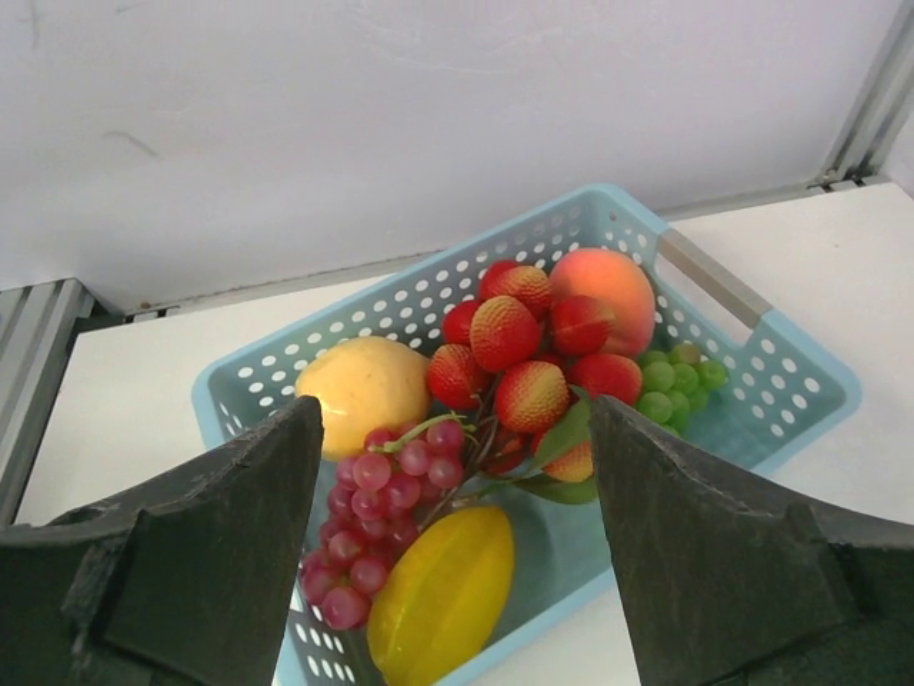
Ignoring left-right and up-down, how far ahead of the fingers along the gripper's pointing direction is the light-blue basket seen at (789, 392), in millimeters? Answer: 86 millimeters
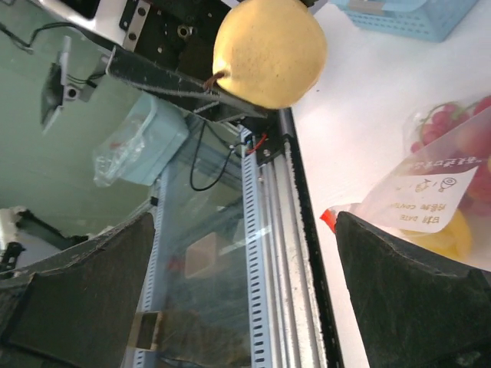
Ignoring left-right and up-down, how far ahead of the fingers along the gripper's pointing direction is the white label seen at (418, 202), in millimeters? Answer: 50 millimeters
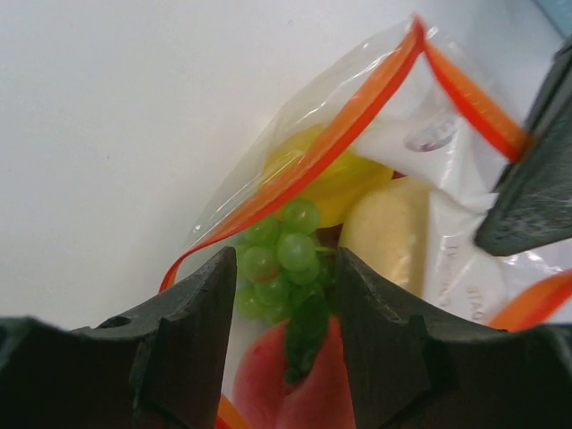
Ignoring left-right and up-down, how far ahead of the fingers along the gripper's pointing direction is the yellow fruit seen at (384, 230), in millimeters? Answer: 8 millimeters
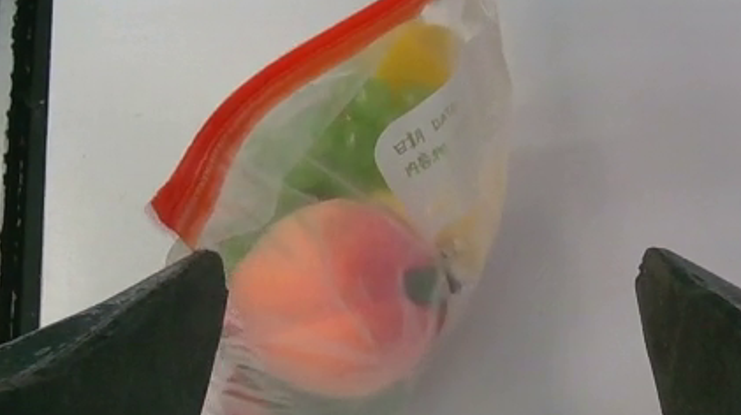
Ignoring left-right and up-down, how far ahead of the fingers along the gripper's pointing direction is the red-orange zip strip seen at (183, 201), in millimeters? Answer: 40 millimeters
